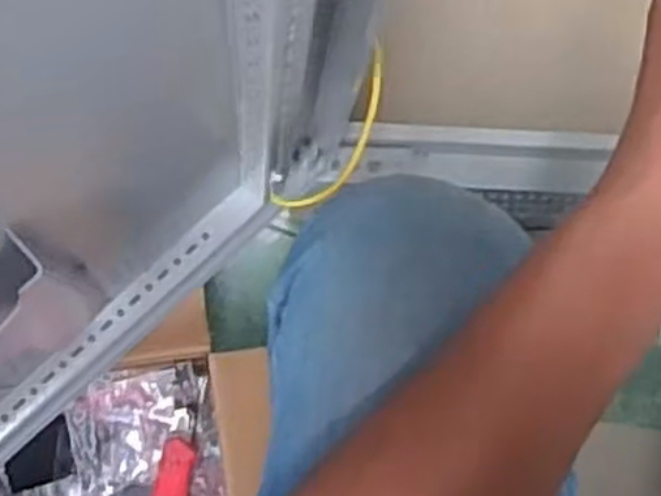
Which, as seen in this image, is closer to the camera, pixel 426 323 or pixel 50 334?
pixel 426 323

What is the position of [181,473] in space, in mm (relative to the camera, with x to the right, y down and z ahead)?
(-124, 187, 818)

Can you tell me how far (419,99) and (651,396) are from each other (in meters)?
0.36

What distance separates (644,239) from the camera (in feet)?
1.22

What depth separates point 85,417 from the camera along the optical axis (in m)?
0.81

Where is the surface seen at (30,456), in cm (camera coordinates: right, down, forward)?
(-24.1, 16.7, 78.6)

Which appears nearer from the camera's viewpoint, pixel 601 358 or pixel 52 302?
pixel 601 358

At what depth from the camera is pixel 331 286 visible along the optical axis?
0.46 meters

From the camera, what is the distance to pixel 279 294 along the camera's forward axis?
1.587 feet

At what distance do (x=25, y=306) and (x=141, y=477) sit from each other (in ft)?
0.97

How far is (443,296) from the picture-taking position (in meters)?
0.42

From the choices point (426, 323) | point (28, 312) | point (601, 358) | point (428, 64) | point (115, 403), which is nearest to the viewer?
point (601, 358)

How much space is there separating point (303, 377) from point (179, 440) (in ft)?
1.25

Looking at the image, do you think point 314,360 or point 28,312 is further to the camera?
point 28,312

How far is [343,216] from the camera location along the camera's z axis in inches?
18.15

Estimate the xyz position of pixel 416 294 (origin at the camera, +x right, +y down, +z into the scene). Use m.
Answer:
(0.037, 0.020, 0.430)

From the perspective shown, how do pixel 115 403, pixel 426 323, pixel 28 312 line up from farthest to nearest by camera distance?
pixel 115 403 → pixel 28 312 → pixel 426 323

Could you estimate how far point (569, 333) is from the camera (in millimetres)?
380

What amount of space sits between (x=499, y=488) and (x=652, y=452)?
1.974ft

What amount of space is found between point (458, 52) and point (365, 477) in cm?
69.6

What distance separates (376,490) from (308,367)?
91 mm

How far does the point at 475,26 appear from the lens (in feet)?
3.29

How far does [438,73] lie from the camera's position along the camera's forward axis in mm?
1016
